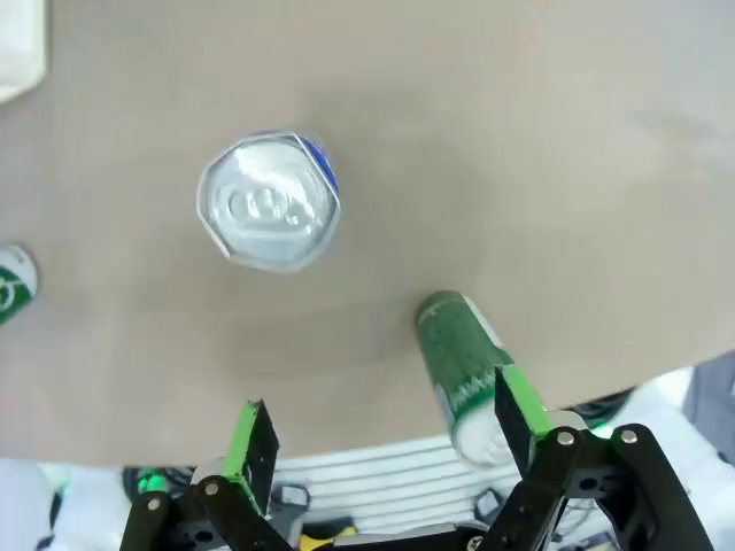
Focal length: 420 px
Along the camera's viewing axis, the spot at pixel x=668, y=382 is 52 cm out.
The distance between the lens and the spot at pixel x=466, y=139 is 28 cm.
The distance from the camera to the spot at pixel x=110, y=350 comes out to 30 cm.
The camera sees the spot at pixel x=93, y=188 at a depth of 26 cm.
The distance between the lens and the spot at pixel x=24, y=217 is 25 cm.
